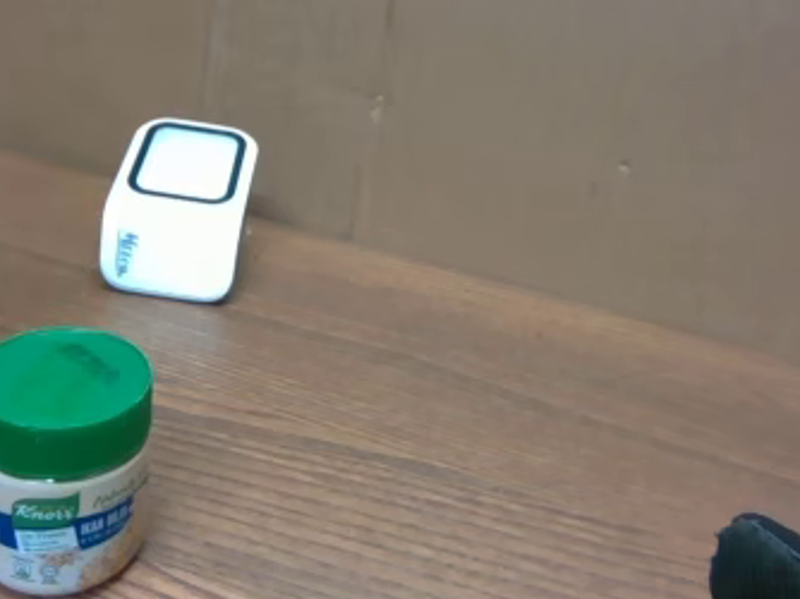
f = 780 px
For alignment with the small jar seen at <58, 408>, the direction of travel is left.
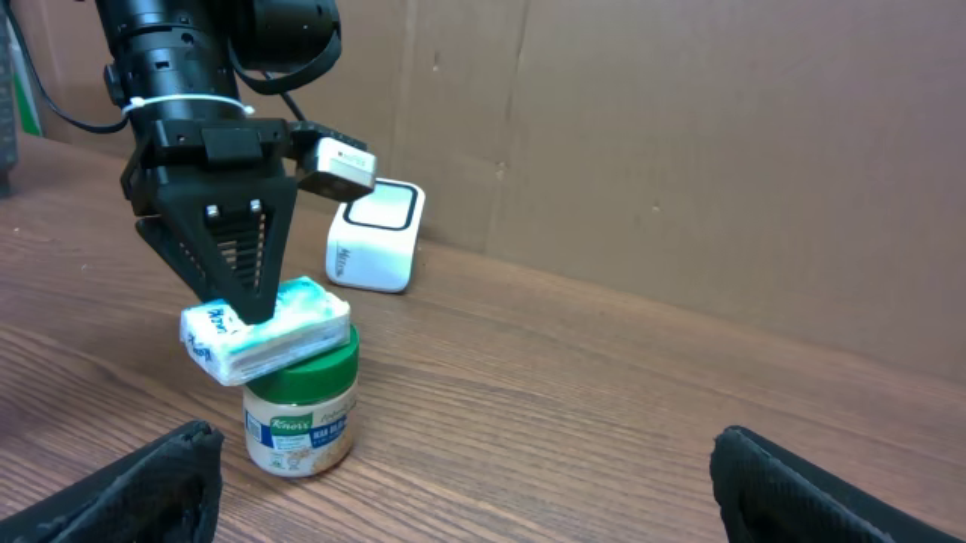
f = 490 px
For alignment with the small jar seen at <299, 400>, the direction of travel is left.
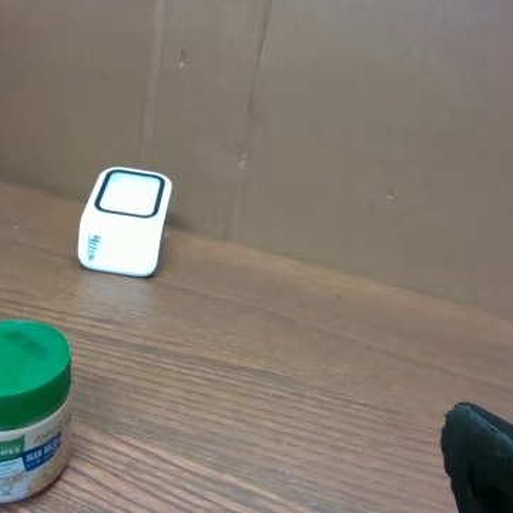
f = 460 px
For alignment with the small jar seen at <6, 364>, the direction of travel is left.
